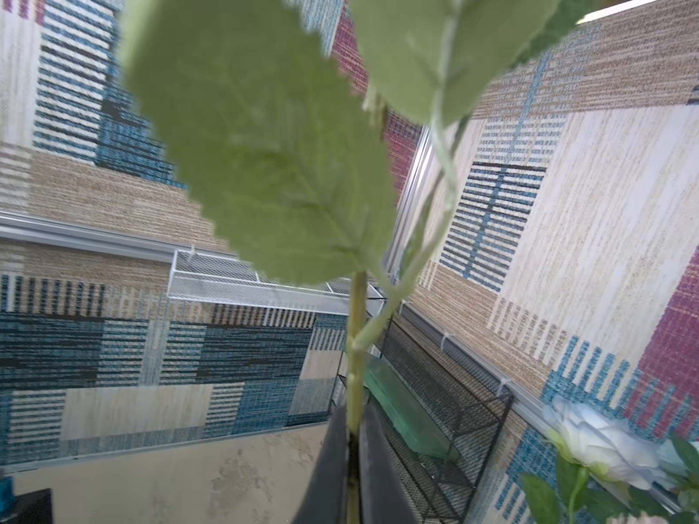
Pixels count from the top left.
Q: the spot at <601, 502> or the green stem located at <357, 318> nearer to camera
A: the green stem located at <357, 318>
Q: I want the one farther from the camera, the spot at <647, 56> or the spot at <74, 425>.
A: the spot at <74, 425>
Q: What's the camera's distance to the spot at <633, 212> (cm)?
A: 38.9 cm
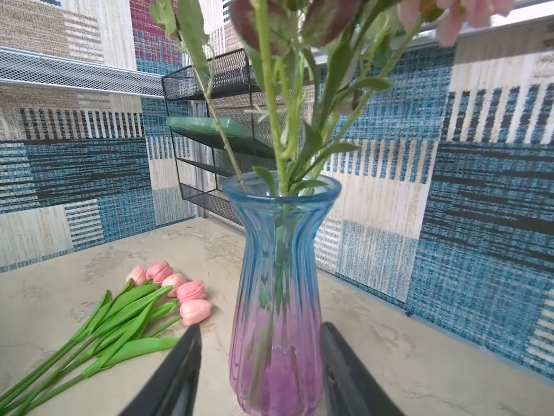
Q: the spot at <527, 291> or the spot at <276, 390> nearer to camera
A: the spot at <276, 390>
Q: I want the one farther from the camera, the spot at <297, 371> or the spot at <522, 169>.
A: the spot at <522, 169>
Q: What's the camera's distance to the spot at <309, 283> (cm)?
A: 21.3 cm
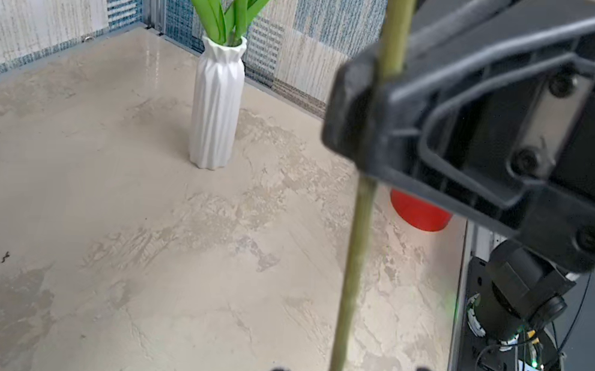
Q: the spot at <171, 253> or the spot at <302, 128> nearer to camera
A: the spot at <171, 253>
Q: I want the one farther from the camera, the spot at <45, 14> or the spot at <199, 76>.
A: the spot at <45, 14>
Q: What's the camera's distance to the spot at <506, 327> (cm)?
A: 46.7 cm
